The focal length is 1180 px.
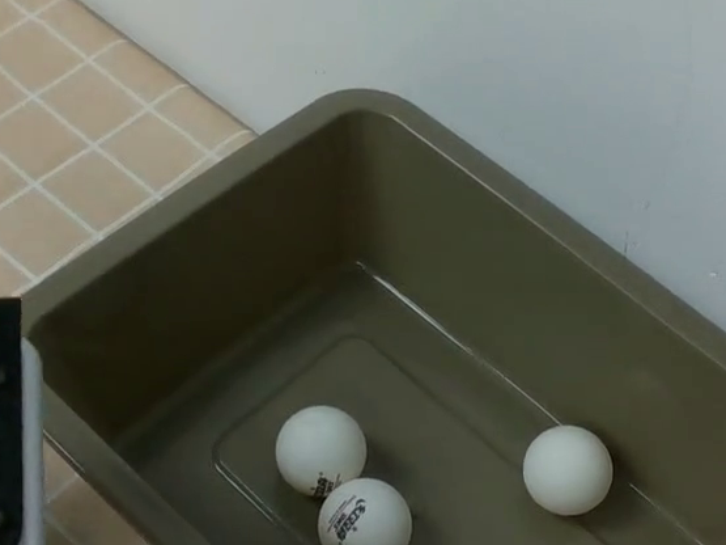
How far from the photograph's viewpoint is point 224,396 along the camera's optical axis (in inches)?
22.17

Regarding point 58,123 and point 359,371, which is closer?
point 359,371

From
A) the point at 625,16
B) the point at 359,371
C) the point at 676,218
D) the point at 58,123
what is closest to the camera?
the point at 625,16

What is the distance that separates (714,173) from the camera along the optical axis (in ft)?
1.50

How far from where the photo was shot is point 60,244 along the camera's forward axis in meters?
0.61

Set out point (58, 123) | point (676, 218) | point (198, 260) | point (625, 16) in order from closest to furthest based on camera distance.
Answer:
point (625, 16)
point (676, 218)
point (198, 260)
point (58, 123)

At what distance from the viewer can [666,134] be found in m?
0.47

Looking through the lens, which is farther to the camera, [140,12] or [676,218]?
[140,12]

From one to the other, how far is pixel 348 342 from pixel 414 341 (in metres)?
0.03

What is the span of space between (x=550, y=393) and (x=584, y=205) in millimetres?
97

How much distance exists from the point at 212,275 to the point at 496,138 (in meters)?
0.14

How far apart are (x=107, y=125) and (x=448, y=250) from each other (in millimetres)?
213

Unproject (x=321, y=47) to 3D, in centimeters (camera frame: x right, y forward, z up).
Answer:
(-2.0, 58.6, 10.9)

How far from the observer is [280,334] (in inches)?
23.03

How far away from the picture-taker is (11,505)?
13.59 inches

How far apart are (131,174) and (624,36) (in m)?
0.29

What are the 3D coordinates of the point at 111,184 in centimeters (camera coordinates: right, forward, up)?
(-13.2, 63.5, 4.6)

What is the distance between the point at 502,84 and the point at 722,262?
0.12 meters

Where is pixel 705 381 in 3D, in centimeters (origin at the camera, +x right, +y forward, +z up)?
(14.5, 49.4, -4.6)

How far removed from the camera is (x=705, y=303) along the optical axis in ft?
1.66

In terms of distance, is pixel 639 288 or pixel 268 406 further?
pixel 268 406

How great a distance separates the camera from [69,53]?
2.261 feet

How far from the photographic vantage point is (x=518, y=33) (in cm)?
48.9
